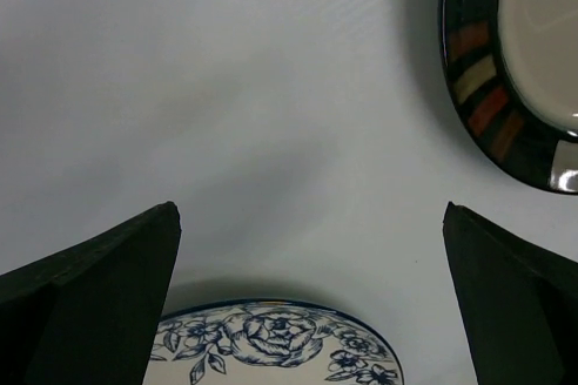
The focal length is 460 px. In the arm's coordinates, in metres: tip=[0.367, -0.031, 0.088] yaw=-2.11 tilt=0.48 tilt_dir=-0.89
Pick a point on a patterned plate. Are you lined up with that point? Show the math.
Patterned plate: at (241, 369)
Where the gripper would land: (286, 130)
Error right in the image ≈ -0.034 m
Error up in the image ≈ -0.153 m
Image right, in the arm's axes = (cos(yaw), sin(yaw)) = (cos(-2.11), sin(-2.11)) = (-0.513, -0.858)
Image up, in the arm's axes = (-sin(yaw), cos(yaw)) = (0.858, -0.513)
Move = error right · image right + error up · image up = -0.034 · (-0.513, -0.858) + (-0.153) · (0.858, -0.513) = (-0.114, 0.108) m
New position = tip + move = (0.367, -0.031) + (-0.114, 0.108) = (0.253, 0.077) m
Distance to move = √((-0.114)² + 0.108²) = 0.157 m
Lined up (within 0.02 m)? 0.157 ≥ 0.02, so no
